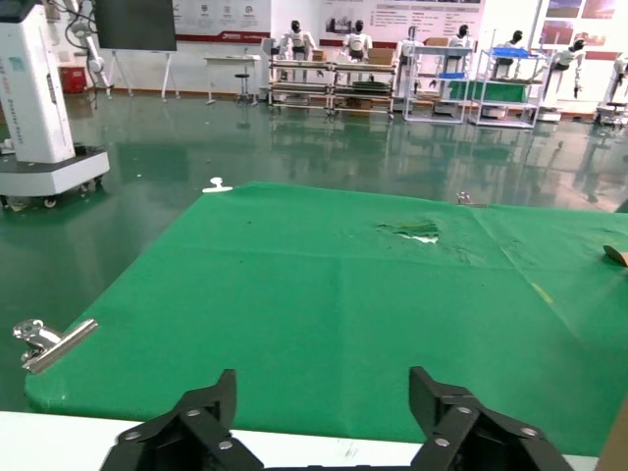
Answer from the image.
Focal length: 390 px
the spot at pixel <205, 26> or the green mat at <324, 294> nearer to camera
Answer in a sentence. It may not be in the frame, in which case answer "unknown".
For the spot at pixel <205, 26> versus the green mat at <324, 294>, closer to the camera is the green mat at <324, 294>.
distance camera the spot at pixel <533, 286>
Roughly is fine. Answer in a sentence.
Looking through the camera, the spot at pixel <533, 286> is about 0.5 meters away.
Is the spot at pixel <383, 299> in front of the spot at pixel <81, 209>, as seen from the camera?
yes
